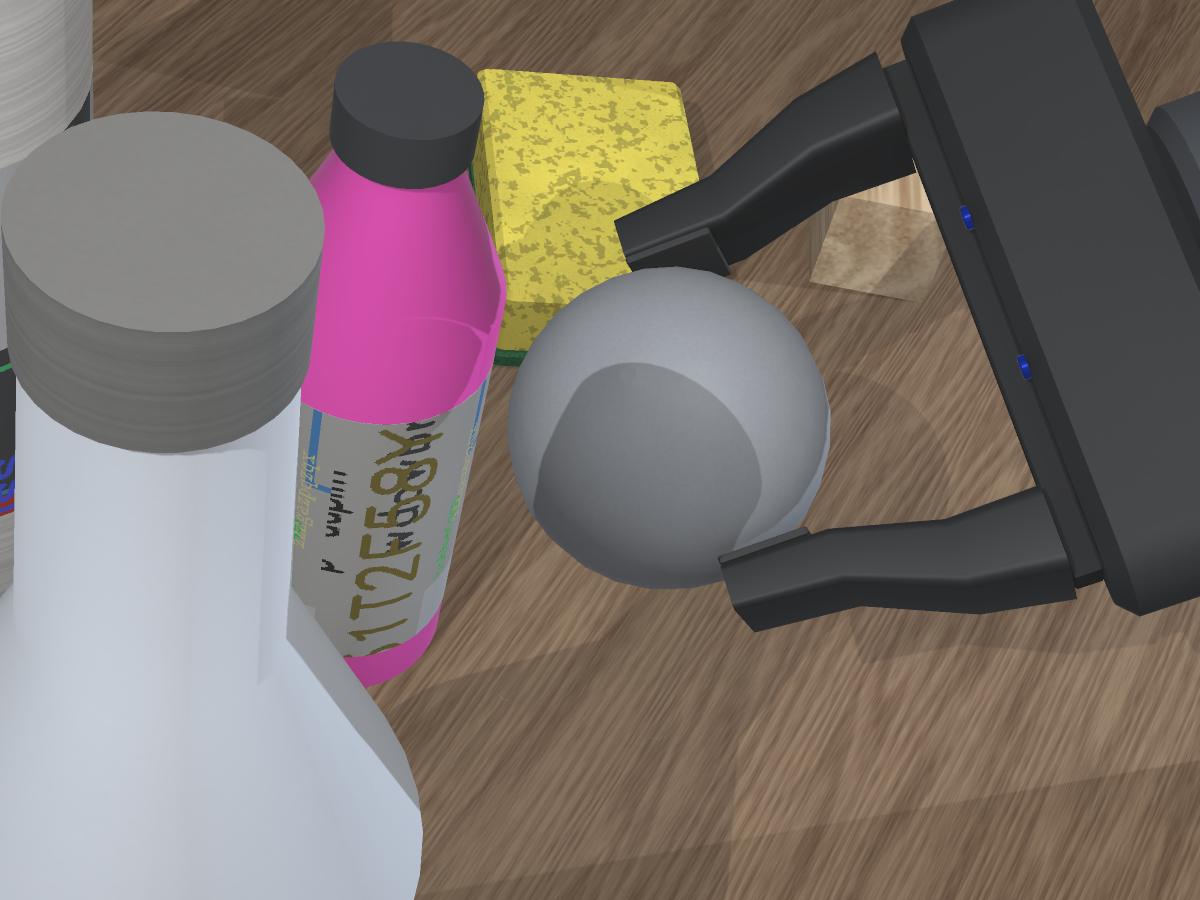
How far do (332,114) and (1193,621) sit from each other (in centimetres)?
31.2

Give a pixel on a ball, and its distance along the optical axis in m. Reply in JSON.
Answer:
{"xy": [667, 426], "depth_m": 0.385}

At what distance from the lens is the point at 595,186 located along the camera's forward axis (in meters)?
0.61

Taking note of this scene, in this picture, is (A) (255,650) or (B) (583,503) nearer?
(A) (255,650)

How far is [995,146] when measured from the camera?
0.40 metres

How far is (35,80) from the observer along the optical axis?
1.298 feet

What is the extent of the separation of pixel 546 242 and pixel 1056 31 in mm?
216

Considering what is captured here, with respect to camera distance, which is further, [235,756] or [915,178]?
[915,178]

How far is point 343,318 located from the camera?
1.380 ft

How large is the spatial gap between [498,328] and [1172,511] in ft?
0.50

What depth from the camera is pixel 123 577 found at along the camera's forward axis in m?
0.21

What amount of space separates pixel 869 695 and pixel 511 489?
11.5cm

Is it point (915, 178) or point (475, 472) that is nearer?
point (475, 472)

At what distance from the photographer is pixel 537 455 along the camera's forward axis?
15.71 inches

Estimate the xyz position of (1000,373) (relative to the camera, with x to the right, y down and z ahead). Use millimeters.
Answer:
(79, -15, 398)

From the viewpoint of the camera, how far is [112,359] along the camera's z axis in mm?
185

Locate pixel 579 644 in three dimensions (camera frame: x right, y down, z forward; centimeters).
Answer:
(-0.5, 5.2, 54.0)

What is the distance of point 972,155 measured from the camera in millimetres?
404
